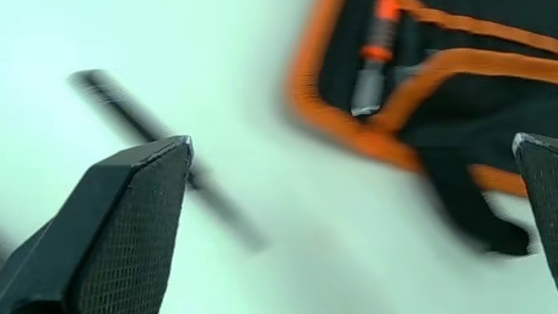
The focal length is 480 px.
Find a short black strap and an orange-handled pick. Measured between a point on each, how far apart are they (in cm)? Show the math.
Short black strap: at (459, 196), depth ≈ 18.3 cm
Orange-handled pick: at (378, 49), depth ≈ 21.6 cm
Difference across the image ≈ 6.5 cm
Depth difference = 21.6 - 18.3 = 3.3 cm
Total distance = √(difference across the image² + depth difference²) = √(6.5² + 3.3²) = 7.3 cm
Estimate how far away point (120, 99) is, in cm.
19.2
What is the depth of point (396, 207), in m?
0.182
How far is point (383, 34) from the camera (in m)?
0.222
